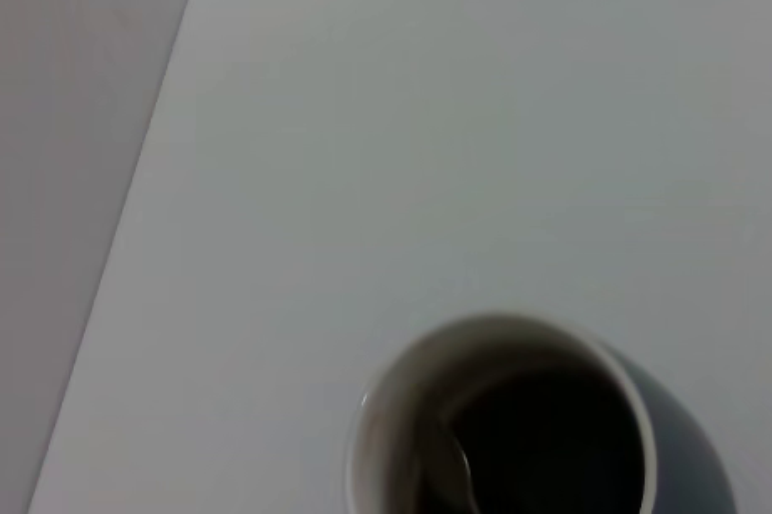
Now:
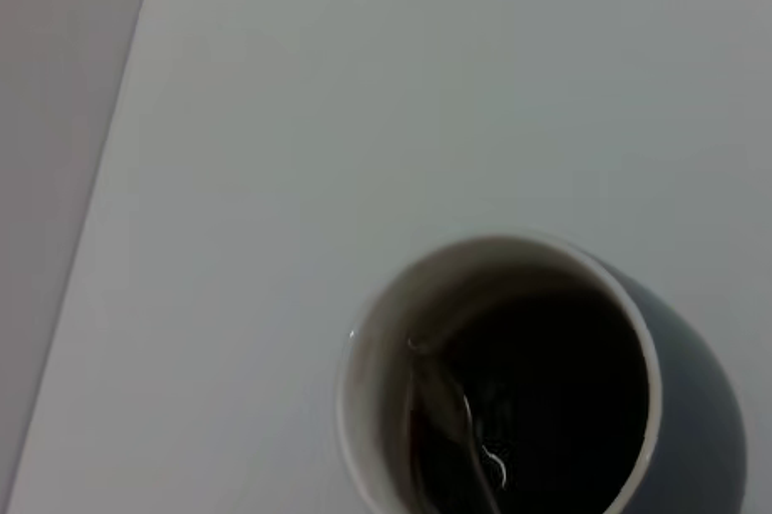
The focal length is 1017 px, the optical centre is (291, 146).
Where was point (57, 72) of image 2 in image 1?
[77, 147]
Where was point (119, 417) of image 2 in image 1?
[119, 489]
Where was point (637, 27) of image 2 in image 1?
[635, 127]
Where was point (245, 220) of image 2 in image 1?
[251, 297]
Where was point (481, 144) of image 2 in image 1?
[483, 233]
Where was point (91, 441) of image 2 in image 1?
[90, 512]
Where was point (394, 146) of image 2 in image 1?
[399, 231]
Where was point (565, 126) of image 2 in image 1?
[565, 219]
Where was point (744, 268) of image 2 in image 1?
[735, 366]
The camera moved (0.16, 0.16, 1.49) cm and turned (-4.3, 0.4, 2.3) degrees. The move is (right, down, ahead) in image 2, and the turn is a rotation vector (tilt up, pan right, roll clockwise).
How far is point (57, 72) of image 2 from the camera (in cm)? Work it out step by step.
Same point in image 1: (77, 147)
Lens distortion: small
Corrected for the turn = (77, 147) rotated by (4.3, -0.4, -2.3) degrees = (68, 79)
Shift in x = 68 - 57 = 11 px
Pixels from centre = 68 - 291 = -223 px
Depth = (focal length * move right - pixels from centre * move ahead) / shift = (1017 * 0.16 - (-223) * 1.49) / 11 = (162.72 - (-332.27)) / 11 = 494.99 / 11 = 45.0 cm
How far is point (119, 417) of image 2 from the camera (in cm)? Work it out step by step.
Same point in image 1: (119, 489)
Lens distortion: small
Corrected for the turn = (119, 489) rotated by (4.3, -0.4, -2.3) degrees = (128, 413)
Shift in x = 128 - 119 = 9 px, too small to triangulate
Estimated depth ~ 41.6 cm
